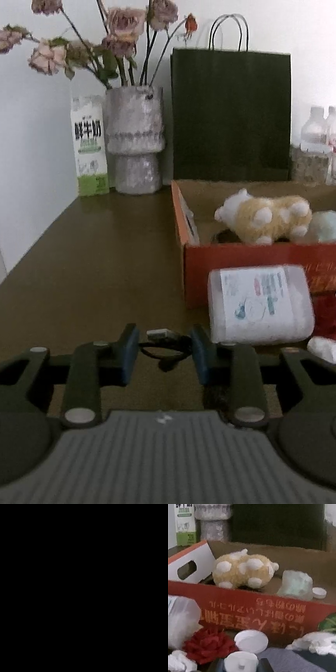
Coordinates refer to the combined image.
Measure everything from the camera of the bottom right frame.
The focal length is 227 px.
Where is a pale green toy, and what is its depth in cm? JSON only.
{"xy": [296, 582], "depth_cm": 34.1}
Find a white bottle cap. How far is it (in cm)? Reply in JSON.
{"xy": [241, 665], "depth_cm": 14.4}
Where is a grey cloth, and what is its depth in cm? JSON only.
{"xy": [289, 664], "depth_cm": 22.3}
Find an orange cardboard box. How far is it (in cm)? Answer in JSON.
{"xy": [301, 615], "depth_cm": 26.1}
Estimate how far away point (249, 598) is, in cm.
27.1
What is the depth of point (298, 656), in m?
0.228
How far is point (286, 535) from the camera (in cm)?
58.7
